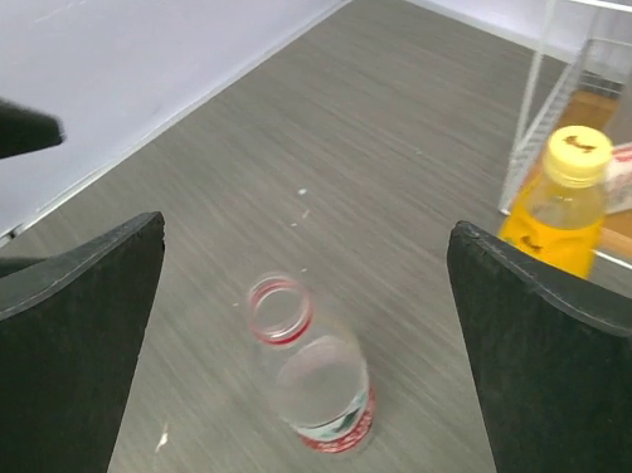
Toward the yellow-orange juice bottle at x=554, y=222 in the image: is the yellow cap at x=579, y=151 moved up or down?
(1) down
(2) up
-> (1) down
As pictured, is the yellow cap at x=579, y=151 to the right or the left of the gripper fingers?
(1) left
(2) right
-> (2) right
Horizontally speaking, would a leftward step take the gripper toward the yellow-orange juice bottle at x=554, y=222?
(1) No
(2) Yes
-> (1) No
